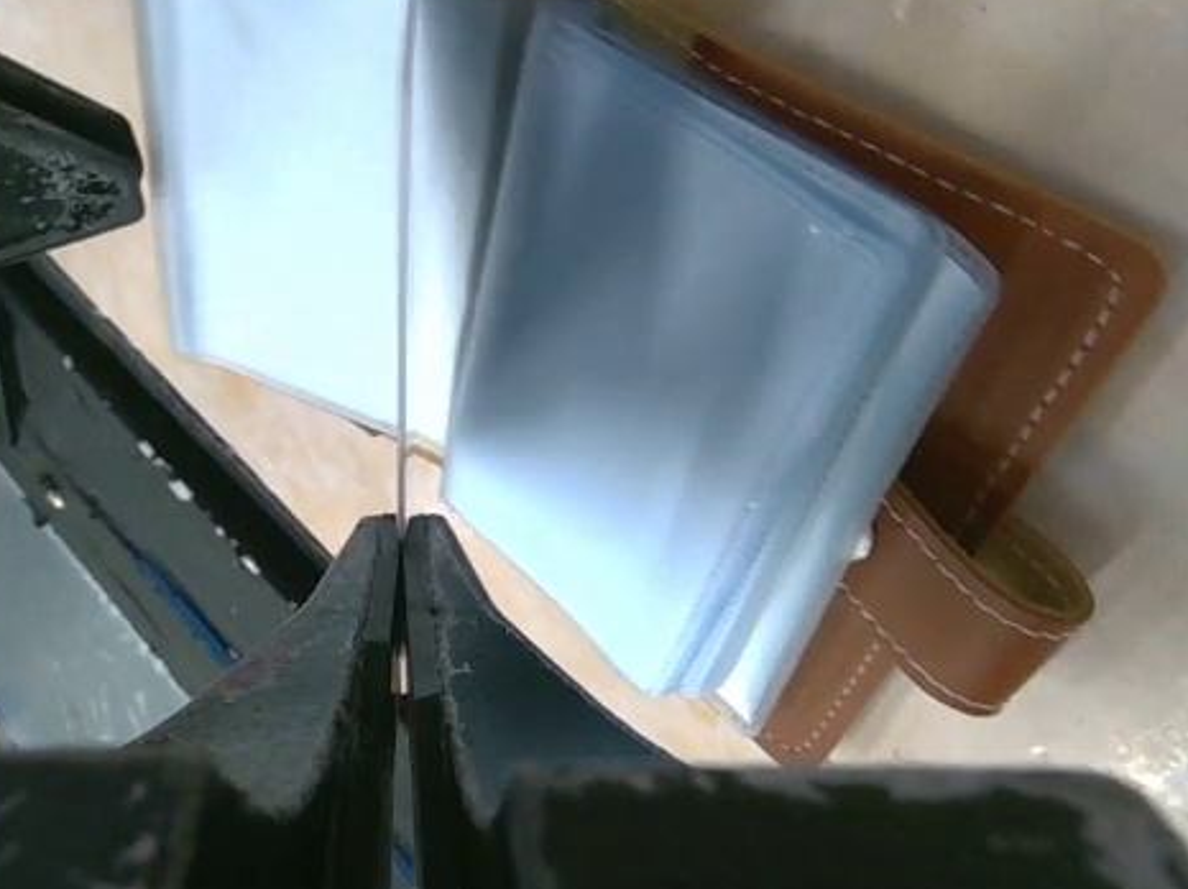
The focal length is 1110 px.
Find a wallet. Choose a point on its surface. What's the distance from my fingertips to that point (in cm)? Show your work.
Where the fingertips would meet: at (405, 536), depth ≈ 14.9 cm
Wallet: at (430, 75), depth ≈ 15.9 cm
Ahead = object depth - fingertip depth = 15.9 - 14.9 = 1.0 cm
Right of the fingertips ≈ 0.3 cm
Down from the fingertips ≈ -6.5 cm
Distance = sqrt(ahead^2 + right^2 + down^2) = sqrt(1.0^2 + 0.3^2 + (-6.5)^2) = 6.6 cm
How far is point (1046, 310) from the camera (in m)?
0.117
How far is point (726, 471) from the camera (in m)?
0.147
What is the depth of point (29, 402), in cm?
40.8
